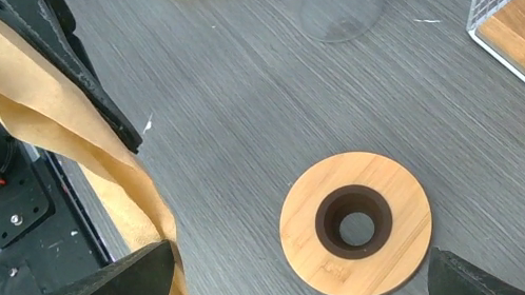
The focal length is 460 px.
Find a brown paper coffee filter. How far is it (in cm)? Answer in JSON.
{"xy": [47, 114], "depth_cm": 11.8}
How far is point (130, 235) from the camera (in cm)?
14.5
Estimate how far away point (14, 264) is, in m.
0.445
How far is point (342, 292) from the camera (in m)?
0.346
